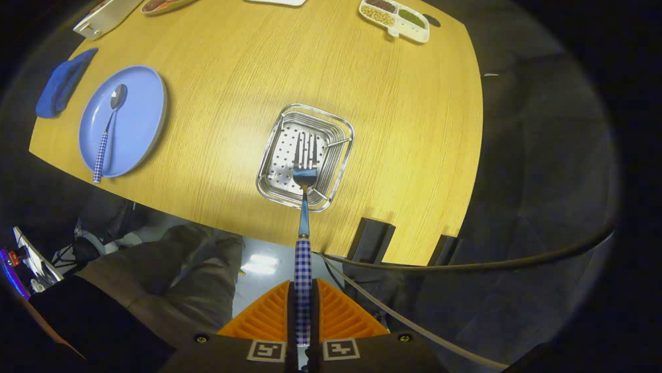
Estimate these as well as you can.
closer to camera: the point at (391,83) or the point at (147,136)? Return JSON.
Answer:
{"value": "point at (147,136)"}
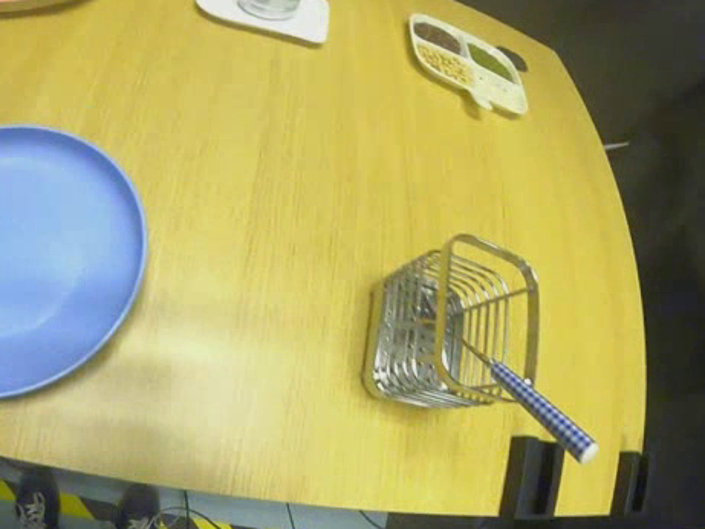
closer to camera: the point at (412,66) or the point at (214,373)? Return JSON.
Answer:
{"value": "point at (214,373)"}
